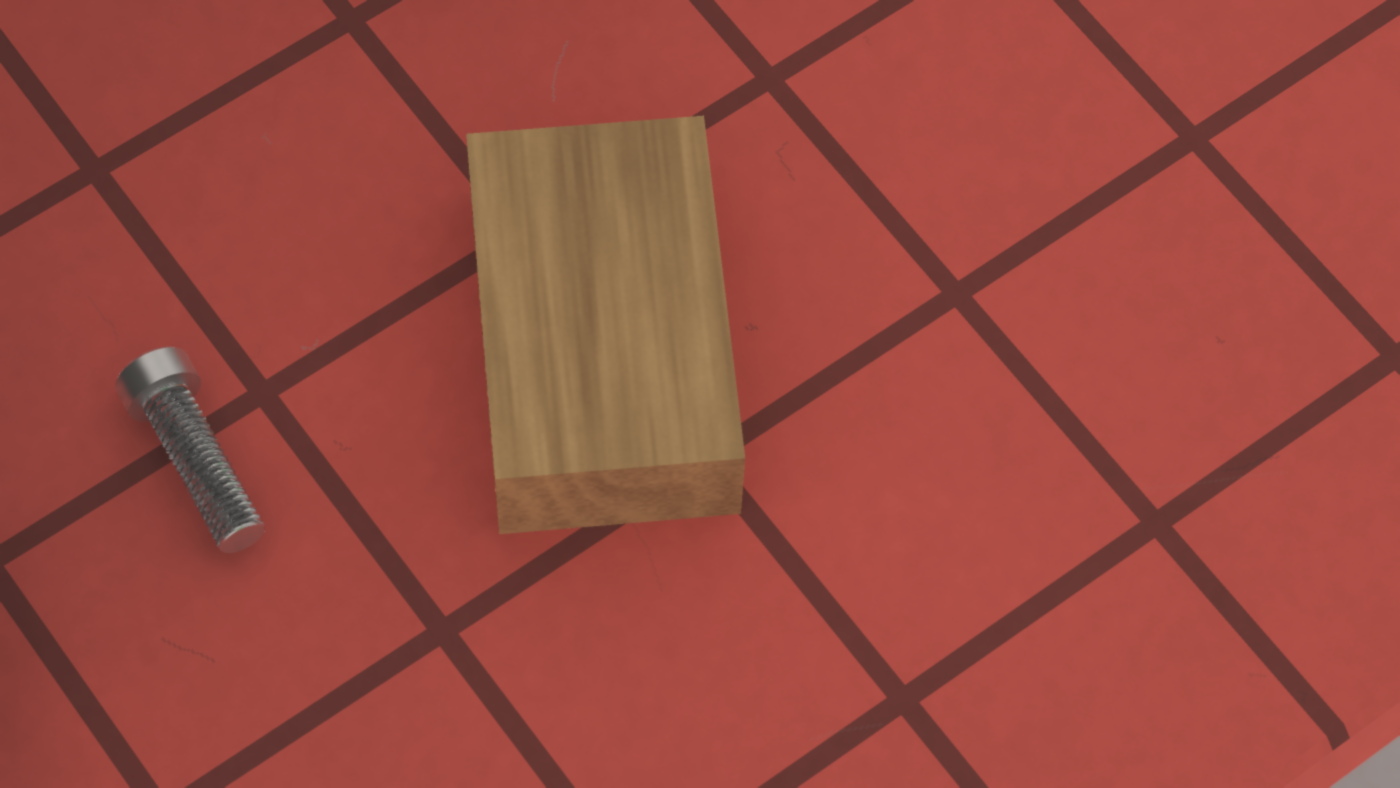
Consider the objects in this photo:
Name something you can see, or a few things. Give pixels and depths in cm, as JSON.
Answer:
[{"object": "block", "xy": [604, 325], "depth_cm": 50.8}]

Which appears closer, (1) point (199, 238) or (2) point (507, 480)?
(2) point (507, 480)

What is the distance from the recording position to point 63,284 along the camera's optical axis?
532 millimetres

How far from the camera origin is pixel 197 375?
516 mm

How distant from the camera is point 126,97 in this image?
0.548 metres

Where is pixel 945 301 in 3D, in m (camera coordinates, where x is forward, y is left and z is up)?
(0.534, -0.040, 0.015)

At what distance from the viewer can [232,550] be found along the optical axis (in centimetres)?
50.7

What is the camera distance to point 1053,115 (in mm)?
550

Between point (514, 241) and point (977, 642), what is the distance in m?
0.095

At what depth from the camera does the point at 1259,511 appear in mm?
519

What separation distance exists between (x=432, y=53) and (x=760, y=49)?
0.055 m

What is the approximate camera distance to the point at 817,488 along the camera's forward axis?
51.9 cm

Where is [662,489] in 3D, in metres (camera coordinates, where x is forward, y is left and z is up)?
(0.505, 0.006, -0.015)

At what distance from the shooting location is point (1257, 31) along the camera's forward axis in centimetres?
55.9

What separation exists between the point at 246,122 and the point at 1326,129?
0.180 meters
